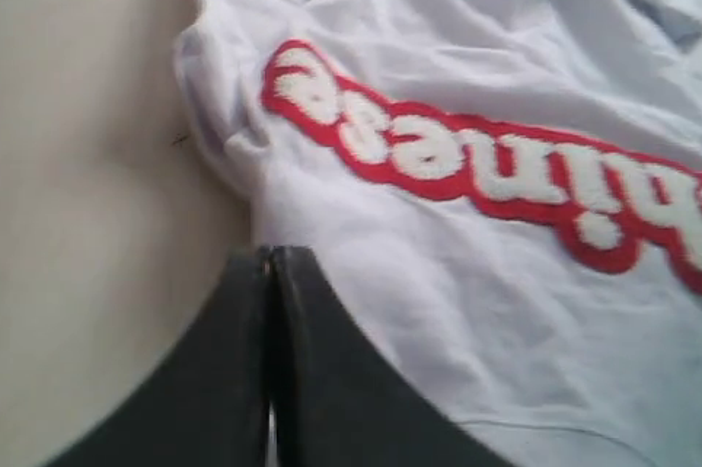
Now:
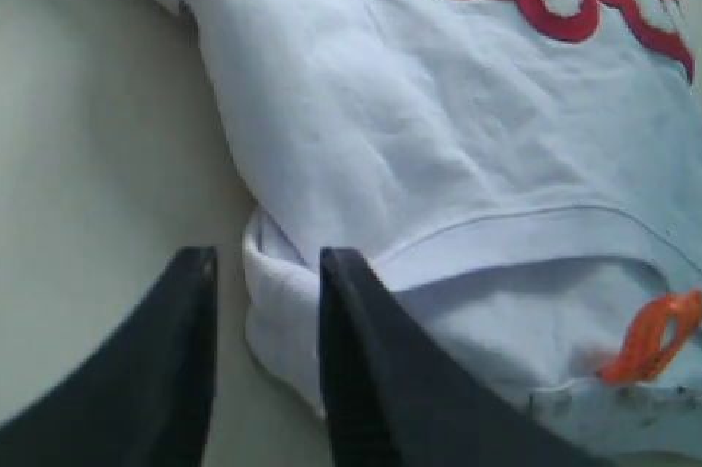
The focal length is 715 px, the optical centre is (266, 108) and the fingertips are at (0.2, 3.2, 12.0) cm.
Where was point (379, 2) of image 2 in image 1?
[417, 213]
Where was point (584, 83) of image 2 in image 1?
[612, 313]
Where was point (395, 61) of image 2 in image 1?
[421, 266]
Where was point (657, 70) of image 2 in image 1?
[700, 313]
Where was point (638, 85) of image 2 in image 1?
[671, 324]
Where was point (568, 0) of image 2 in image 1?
[606, 234]
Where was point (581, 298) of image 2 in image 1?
out of view
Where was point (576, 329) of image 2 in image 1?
out of view
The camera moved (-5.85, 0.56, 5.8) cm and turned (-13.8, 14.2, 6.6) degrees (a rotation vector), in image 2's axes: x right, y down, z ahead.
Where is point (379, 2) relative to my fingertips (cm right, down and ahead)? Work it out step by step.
Match in image 1: (417, 213)
Lens distortion: small
Corrected for the turn = (417, 213) rotated by (13.8, -14.2, -6.6) degrees = (238, 31)
Disparity in x = 238 − 379 = -141 px
Pixels from centre = 238 − 266 = -28 px
Depth = (focal length × move right − pixels from centre × move ahead) / disparity = (715 × (-5.85) − (-28) × 5.8) / (-141) = (-4182.75 − (-162.4)) / (-141) = -4020.35 / (-141) = 28.5 cm
Right of the camera = (x − centre x) × depth / focal length = (379 − 266) × 28.5 / 715 = 4.5 cm
Down from the camera = (y − centre y) × depth / focal length = (2 − 108) × 28.5 / 715 = -4.2 cm
Offset = (right, down, depth) − fingertips = (4.5, -4.2, 28.5) − (0.2, 3.2, 12.0) = (4.3, -7.4, 16.5) cm
Between the fingers? no
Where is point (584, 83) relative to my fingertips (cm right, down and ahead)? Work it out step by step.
Match in image 1: (612, 313)
Lens distortion: small
Corrected for the turn = (612, 313) rotated by (13.8, -14.2, -6.6) degrees = (415, 99)
Disparity in x = 415 − 584 = -169 px
Pixels from centre = 415 − 266 = 149 px
Depth = (focal length × move right − pixels from centre × move ahead) / disparity = (715 × (-5.85) − 149 × 5.8) / (-169) = (-4182.75 − 864.2) / (-169) = -5046.95 / (-169) = 29.9 cm
Right of the camera ≈ 13.1 cm
Down from the camera ≈ -1.0 cm
Offset = (right, down, depth) − fingertips = (13.1, -1.0, 29.9) − (0.2, 3.2, 12.0) = (12.9, -4.2, 17.9) cm
Between the fingers? no
